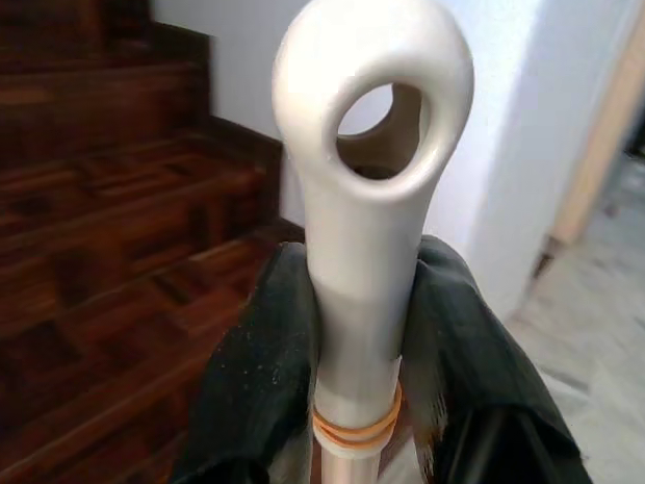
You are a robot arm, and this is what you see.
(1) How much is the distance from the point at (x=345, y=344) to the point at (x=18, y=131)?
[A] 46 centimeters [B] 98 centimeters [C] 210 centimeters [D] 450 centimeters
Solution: B
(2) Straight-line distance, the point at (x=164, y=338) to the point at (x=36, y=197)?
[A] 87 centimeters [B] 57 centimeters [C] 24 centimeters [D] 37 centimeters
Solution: D
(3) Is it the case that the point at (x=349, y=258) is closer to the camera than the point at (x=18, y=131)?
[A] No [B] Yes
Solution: B
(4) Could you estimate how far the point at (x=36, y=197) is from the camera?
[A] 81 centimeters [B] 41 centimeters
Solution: A
